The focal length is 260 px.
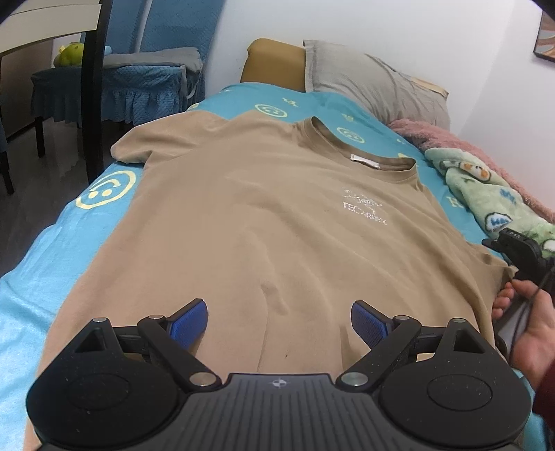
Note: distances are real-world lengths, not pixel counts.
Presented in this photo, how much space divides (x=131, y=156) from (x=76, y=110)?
2.774 feet

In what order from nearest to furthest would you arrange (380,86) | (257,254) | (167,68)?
(257,254) → (167,68) → (380,86)

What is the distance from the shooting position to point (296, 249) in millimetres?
212

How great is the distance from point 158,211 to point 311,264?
13.7 centimetres

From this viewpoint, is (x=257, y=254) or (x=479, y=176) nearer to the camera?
(x=257, y=254)

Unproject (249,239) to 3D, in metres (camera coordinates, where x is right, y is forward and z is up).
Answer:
(-0.024, 0.206, 0.003)

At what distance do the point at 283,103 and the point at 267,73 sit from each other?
36.6 centimetres

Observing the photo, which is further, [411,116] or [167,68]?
[411,116]

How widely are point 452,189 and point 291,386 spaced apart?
28.23 inches

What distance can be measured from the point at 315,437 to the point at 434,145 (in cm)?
88.8

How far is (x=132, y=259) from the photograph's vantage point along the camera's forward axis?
166mm

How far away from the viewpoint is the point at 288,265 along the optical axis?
0.649 feet

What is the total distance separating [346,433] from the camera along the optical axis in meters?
0.041

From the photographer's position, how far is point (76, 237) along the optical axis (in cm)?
17.2

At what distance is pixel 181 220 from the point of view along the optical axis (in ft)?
0.670

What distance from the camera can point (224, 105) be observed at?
19.36 inches

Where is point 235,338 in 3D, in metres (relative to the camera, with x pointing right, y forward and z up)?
(-0.027, 0.145, -0.057)

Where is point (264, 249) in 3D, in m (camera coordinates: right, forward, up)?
(-0.012, 0.202, -0.006)

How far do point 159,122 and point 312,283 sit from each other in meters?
0.268

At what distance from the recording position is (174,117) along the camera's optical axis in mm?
288

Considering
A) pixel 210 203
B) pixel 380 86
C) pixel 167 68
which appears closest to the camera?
pixel 210 203

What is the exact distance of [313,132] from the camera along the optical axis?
38.0 centimetres
